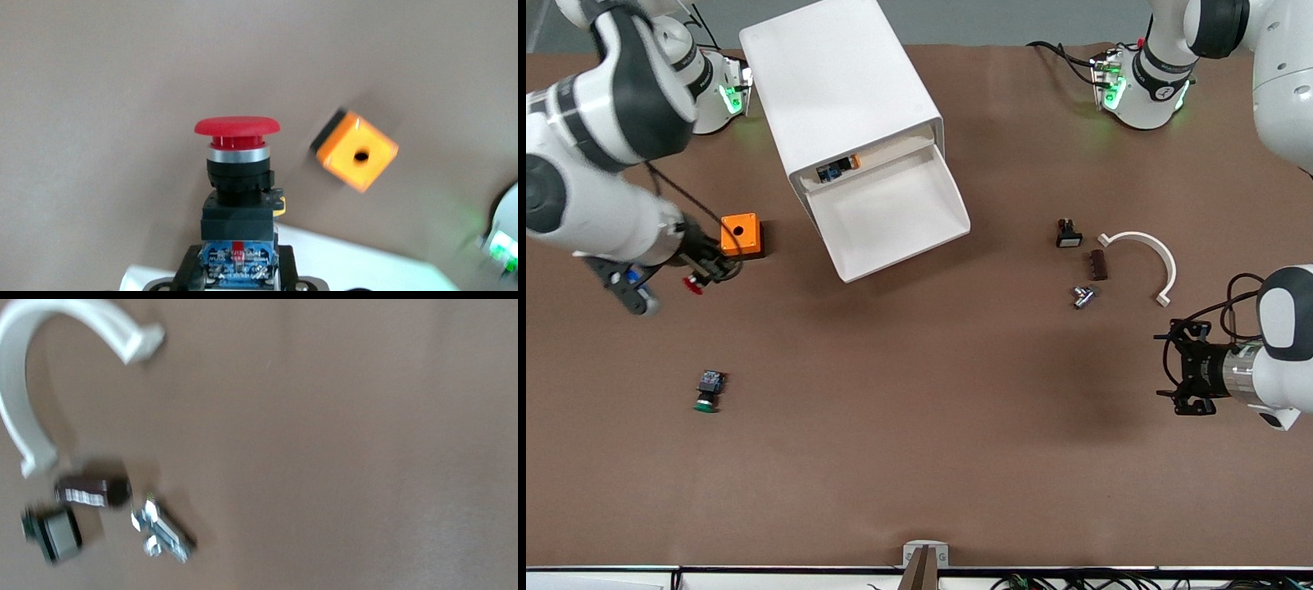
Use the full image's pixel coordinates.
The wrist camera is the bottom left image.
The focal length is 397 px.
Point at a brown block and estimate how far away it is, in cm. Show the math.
Pixel: (91, 490)
Edge pixels: (55, 486), (130, 493)
Apparent span = √((130 - 55)² + (493 - 486)²) = 75 px
Physical span ≈ 6.6 cm
Distance from the camera = focal length × physical span / apparent span = 397 × 6.6 / 75 = 34.9 cm
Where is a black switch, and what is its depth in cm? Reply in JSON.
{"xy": [53, 534], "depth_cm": 38.7}
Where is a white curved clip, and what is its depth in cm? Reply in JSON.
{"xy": [10, 372], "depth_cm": 33.7}
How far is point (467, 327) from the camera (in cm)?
23.2
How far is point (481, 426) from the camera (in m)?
0.252
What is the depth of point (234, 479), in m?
0.324
